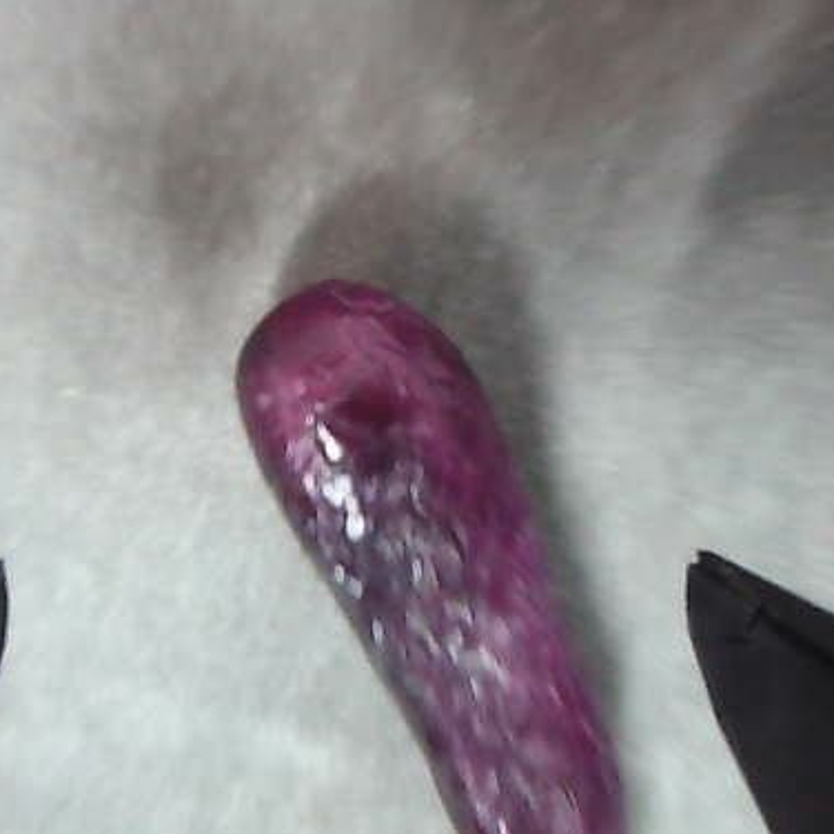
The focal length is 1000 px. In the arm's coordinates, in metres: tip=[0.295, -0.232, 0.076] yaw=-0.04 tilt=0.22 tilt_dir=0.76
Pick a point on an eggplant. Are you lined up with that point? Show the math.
Eggplant: pixel (413, 564)
Spot straight below the gripper: (323, 522)
Gap right in the picture ≈ 0.014 m
Gap up in the picture ≈ -0.007 m
Picture right, in the arm's axes = (cos(yaw), sin(yaw)) = (cos(-0.04), sin(-0.04)) = (0.999, -0.040)
Picture up, in the arm's axes = (-sin(yaw), cos(yaw)) = (0.040, 0.999)
Move = gap right × picture right + gap up × picture up = 0.014 × (0.999, -0.040) + (-0.007) × (0.040, 0.999) = (0.014, -0.008) m
New position = tip + move = (0.295, -0.232) + (0.014, -0.008) = (0.309, -0.240) m
Distance to move = √(0.014² + (-0.008)²) = 0.016 m
Lined up (within 0.02 m)? 0.016 < 0.02, so yes
